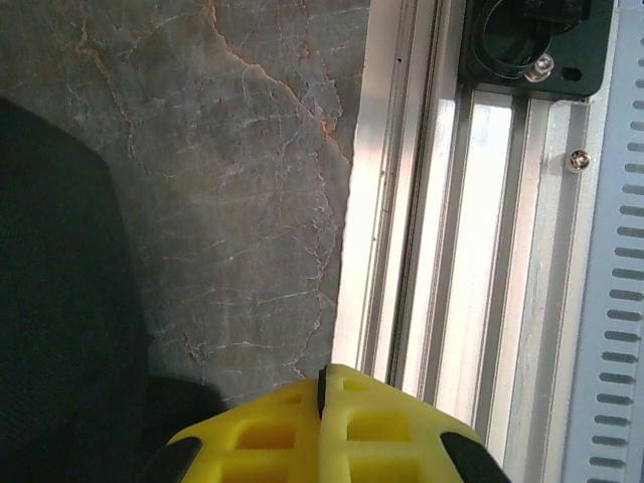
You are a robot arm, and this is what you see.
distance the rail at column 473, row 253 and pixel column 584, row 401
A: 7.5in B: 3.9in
B
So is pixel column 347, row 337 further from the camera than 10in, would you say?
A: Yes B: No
B
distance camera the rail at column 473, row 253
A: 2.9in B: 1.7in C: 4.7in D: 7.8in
D
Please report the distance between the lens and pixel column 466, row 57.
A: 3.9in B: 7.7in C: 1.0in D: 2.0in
B
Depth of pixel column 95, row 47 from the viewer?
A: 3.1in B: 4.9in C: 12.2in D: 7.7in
D
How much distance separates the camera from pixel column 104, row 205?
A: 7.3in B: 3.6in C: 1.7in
A
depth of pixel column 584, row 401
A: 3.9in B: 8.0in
B
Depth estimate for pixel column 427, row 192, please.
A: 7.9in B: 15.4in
A
